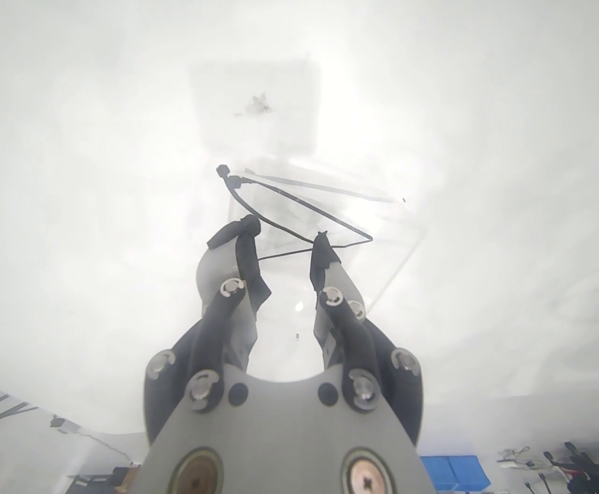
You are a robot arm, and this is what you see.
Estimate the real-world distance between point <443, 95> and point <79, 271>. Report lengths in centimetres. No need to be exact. Around 29 cm.
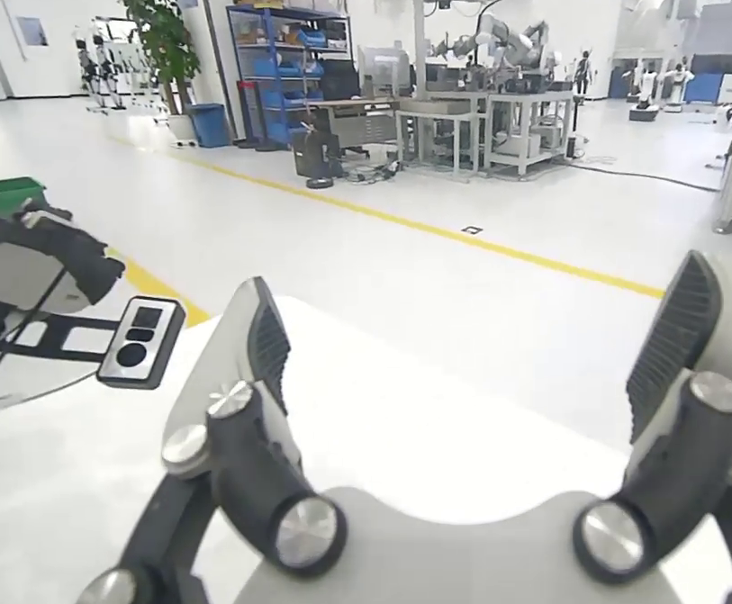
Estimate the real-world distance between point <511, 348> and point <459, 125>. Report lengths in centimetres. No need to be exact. Around 280 cm.
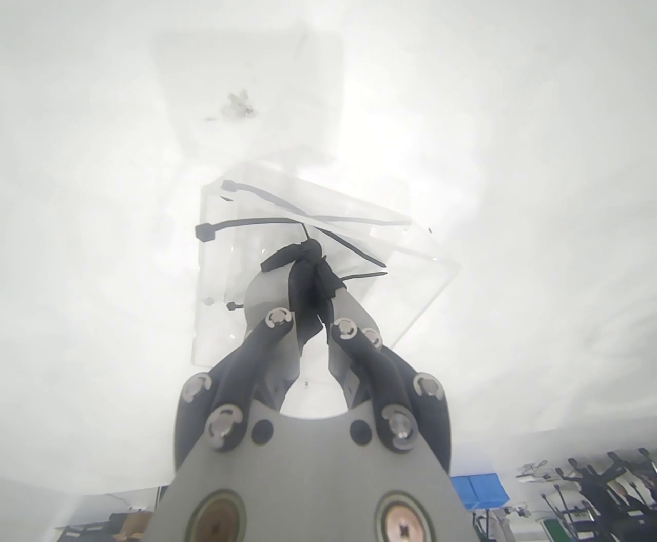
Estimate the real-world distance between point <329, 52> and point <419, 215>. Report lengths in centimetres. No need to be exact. Around 8 cm.
